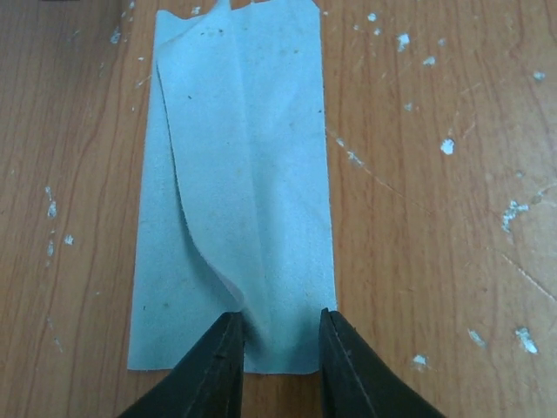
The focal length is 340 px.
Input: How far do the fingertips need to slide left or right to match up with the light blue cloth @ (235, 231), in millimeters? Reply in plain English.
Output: The horizontal offset in the image from the tool tip to the light blue cloth @ (235, 231) is 15 millimeters to the left.
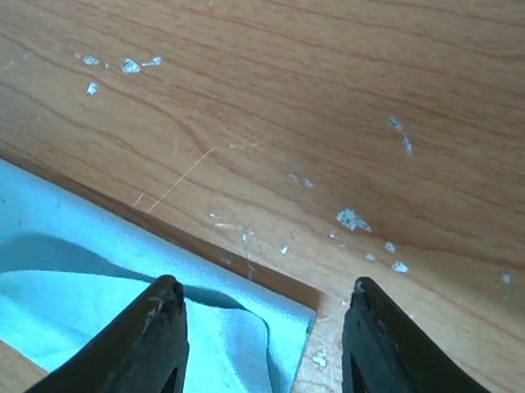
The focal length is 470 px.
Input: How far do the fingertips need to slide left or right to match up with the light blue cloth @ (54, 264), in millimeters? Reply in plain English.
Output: The horizontal offset in the image from the tool tip to the light blue cloth @ (54, 264) is 73 millimeters to the left.
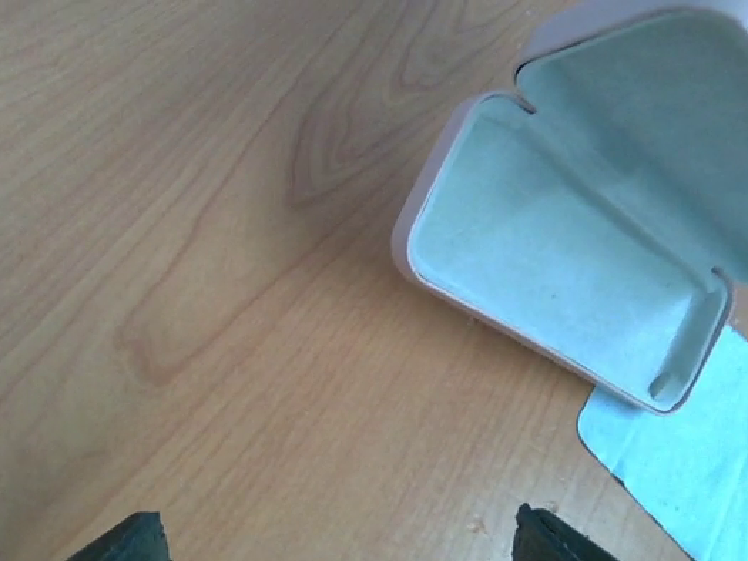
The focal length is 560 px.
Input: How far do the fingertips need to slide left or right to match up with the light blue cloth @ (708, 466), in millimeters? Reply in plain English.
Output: The horizontal offset in the image from the tool tip to the light blue cloth @ (708, 466) is 174 millimeters to the right.
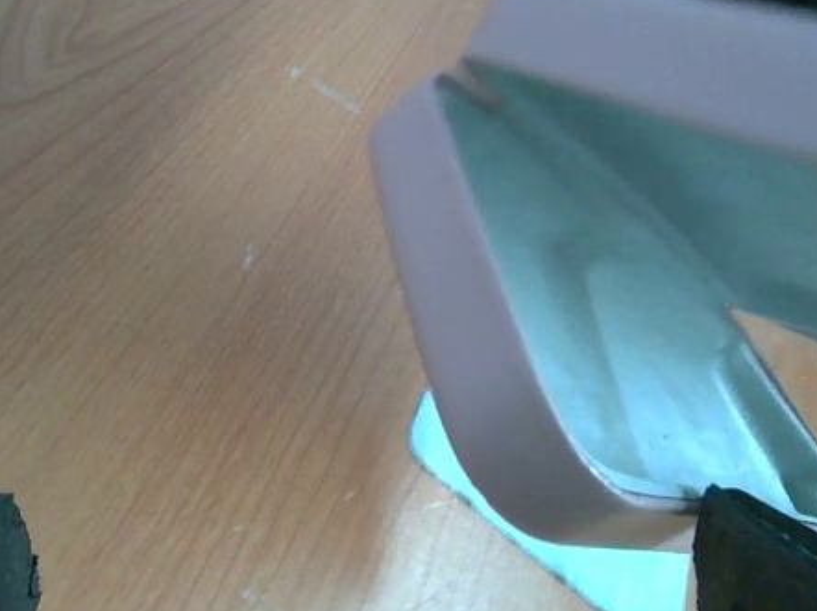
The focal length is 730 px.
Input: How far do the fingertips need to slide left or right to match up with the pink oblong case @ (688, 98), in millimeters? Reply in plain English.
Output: The horizontal offset in the image from the tool tip to the pink oblong case @ (688, 98) is 35 millimeters to the right.
